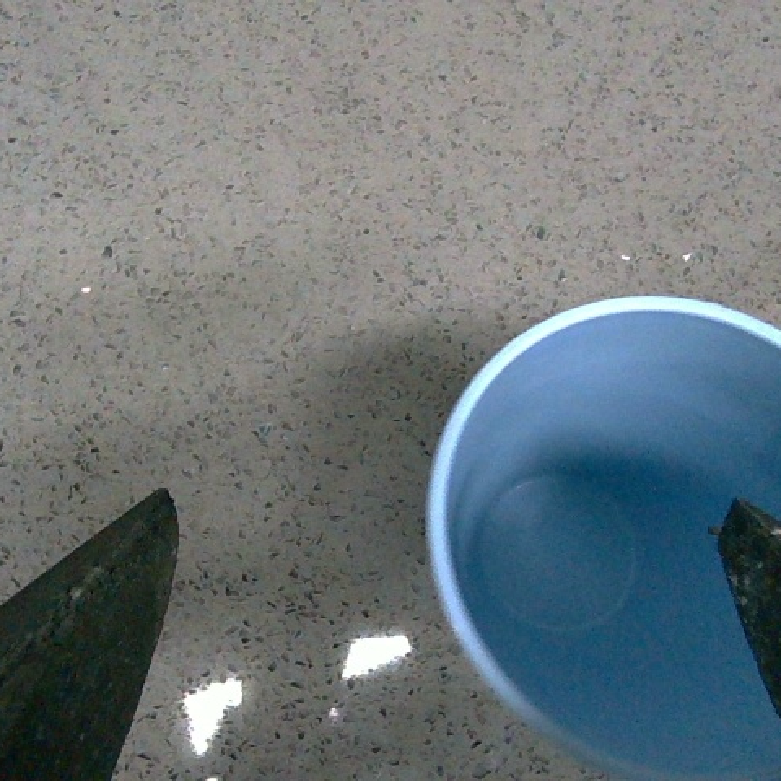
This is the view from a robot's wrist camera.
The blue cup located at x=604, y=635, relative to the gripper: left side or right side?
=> right
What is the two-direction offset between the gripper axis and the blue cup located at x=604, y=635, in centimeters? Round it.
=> 5 centimeters to the right / 8 centimeters down
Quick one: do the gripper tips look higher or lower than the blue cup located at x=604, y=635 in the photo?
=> higher
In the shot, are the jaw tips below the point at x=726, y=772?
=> no
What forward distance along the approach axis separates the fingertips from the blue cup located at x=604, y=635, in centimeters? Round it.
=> 5 centimeters
